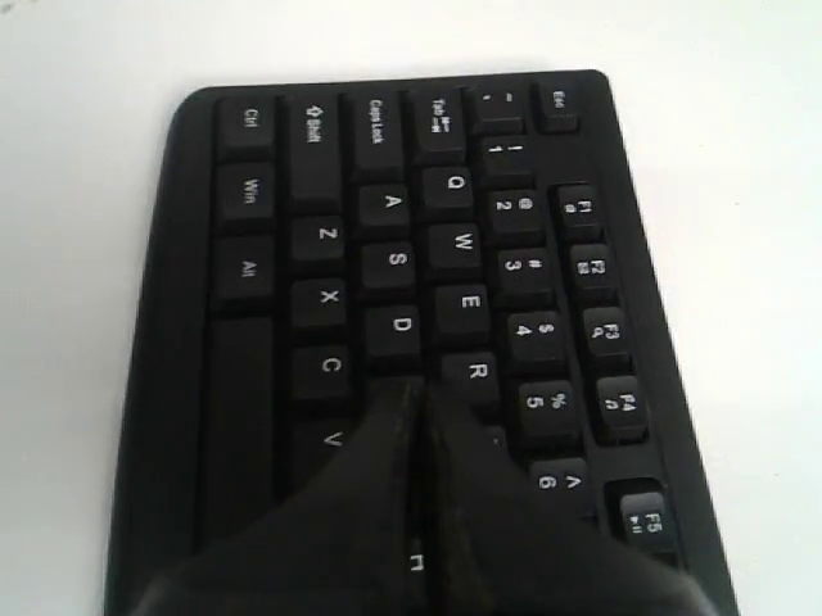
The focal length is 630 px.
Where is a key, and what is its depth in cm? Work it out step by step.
Pixel: (315, 186)
Opposite edges: (289, 155), (339, 153)
Span in pixels = sqrt((339 - 289)^2 + (155 - 153)^2) = 50 px
Physical span ≈ 1.4 cm
Distance from the camera = focal length * physical span / span in pixels = 630 * 1.4 / 50 = 17.6 cm
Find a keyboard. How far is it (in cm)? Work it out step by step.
Pixel: (355, 234)
Opposite edges: (133, 343), (669, 342)
Span in pixels = sqrt((669 - 133)^2 + (343 - 342)^2) = 536 px
Physical span ≈ 14.3 cm
Distance from the camera = focal length * physical span / span in pixels = 630 * 14.3 / 536 = 16.8 cm
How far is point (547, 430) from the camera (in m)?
0.158
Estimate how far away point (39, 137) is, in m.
0.200
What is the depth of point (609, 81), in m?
0.227
